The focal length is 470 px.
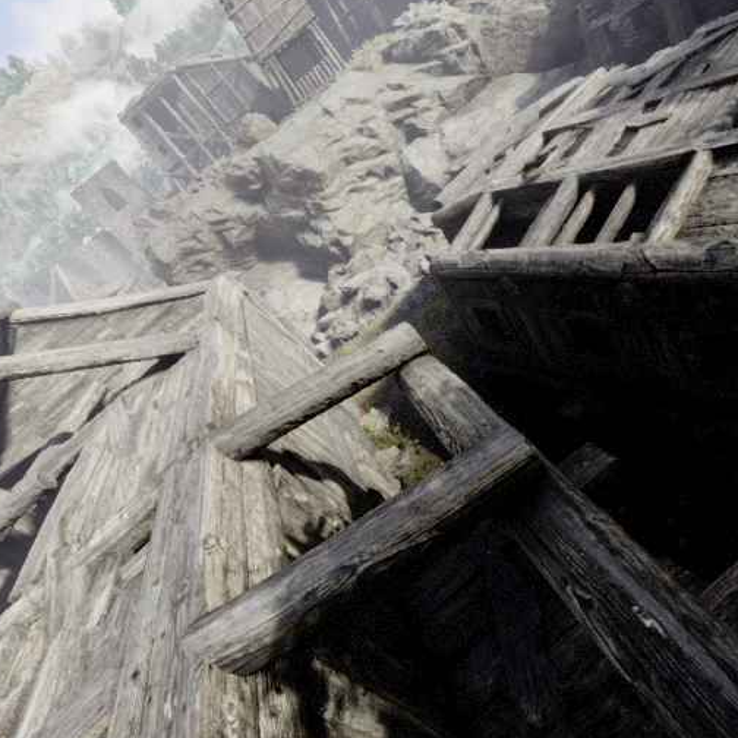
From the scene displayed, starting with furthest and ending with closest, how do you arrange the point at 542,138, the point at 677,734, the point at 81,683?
the point at 542,138 → the point at 81,683 → the point at 677,734

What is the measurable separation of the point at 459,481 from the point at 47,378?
13.6 metres

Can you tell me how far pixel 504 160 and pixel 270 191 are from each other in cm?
1282

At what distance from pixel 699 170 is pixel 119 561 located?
8.34 metres

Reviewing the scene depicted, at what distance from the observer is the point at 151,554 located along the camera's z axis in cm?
394

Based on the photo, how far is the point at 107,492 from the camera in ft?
20.3

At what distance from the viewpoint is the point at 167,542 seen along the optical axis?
13.1 feet

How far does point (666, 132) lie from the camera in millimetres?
7192

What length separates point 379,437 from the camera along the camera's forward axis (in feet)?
39.3

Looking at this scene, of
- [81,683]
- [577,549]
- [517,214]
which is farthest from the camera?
[517,214]

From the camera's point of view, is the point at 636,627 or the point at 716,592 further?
the point at 716,592

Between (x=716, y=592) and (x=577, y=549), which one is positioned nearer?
(x=577, y=549)

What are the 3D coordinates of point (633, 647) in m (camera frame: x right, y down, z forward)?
(1.27, 1.33, 2.20)

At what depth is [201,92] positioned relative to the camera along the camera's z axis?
42.7 metres

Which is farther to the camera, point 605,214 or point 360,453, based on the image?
point 360,453

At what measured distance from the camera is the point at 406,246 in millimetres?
17765

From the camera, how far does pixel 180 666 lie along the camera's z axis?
288 centimetres

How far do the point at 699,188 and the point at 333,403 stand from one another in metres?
5.66

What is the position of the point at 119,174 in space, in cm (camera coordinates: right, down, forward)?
(-2775, -2183, 5372)

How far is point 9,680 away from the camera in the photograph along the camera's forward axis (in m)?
4.39

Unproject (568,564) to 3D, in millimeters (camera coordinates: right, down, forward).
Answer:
(1161, 1124, 2671)

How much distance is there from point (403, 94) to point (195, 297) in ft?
42.8

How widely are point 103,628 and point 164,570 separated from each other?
818 millimetres
